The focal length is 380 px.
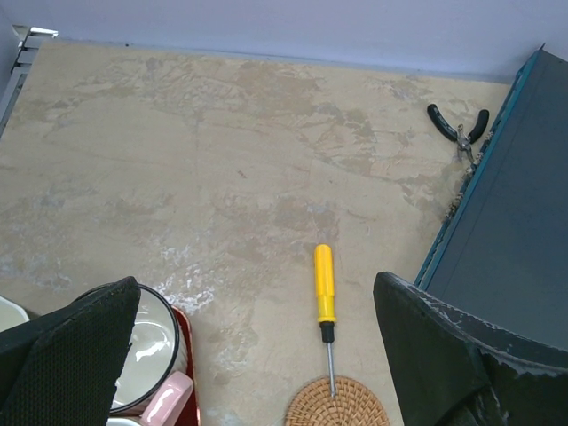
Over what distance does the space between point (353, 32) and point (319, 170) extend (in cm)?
21.5

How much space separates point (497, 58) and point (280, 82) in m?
0.323

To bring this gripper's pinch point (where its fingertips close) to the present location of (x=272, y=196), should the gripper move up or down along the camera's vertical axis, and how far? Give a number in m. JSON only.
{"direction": "up", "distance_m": 0.045}

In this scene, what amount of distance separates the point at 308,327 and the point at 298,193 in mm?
152

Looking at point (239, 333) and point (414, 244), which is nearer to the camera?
point (239, 333)

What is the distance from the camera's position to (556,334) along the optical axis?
0.356 m

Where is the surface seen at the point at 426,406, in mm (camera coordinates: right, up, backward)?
(37, -51, -99)

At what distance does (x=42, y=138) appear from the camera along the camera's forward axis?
1.447 ft

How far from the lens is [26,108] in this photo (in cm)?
45.9

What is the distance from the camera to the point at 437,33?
0.525 m

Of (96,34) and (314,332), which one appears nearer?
(314,332)

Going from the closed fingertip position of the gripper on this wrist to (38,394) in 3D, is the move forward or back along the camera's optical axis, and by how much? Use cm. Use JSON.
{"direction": "back", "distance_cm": 6.6}

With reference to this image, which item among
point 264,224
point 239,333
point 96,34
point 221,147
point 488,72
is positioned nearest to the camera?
point 239,333

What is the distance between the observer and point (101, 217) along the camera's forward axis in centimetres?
40.5

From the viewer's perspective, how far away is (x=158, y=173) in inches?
17.17

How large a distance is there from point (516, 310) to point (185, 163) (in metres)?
0.378

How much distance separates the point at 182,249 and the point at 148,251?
0.113 feet

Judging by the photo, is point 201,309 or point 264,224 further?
point 264,224

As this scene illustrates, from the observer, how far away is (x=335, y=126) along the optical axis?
493mm

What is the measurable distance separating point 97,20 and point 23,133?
0.620 ft

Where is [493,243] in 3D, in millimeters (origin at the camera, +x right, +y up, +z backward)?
(214, -31, -392)

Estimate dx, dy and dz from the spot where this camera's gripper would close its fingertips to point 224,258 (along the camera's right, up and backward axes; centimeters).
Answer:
(-5.2, -2.2, -25.2)

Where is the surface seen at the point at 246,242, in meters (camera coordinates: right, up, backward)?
(-0.041, -0.032, -0.410)

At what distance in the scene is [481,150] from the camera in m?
0.474

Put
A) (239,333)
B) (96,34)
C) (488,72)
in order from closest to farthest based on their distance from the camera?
(239,333) → (96,34) → (488,72)

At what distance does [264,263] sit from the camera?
40.2 cm

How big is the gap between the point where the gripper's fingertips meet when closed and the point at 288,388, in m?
0.244
